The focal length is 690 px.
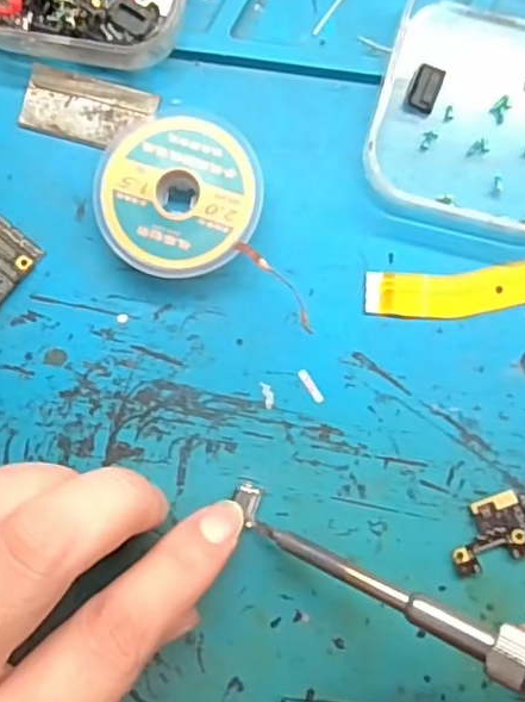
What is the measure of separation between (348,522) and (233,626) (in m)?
0.04

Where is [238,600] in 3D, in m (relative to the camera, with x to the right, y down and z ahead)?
(-0.007, 0.070, 0.194)

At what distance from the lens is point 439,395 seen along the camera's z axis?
0.20 meters

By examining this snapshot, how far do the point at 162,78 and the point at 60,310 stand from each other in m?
0.07

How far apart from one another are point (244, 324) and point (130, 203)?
1.85 inches

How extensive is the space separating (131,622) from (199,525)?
34 millimetres

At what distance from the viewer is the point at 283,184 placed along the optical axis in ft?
0.66

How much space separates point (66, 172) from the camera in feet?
0.65

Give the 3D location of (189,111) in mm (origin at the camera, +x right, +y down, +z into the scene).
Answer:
(-22, -70, 199)

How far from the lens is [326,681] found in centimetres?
19.5

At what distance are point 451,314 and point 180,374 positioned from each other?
79mm

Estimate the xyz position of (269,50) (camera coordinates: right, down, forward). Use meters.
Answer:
(0.002, -0.088, 0.202)

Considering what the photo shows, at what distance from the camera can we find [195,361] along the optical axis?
0.20 metres

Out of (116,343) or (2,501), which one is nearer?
(2,501)

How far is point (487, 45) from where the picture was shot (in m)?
0.20

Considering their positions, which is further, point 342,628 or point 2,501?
point 342,628

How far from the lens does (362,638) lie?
19.6 centimetres

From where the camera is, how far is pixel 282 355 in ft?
0.65

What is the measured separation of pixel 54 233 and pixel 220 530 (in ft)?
0.32

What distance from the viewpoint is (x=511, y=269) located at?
203 millimetres
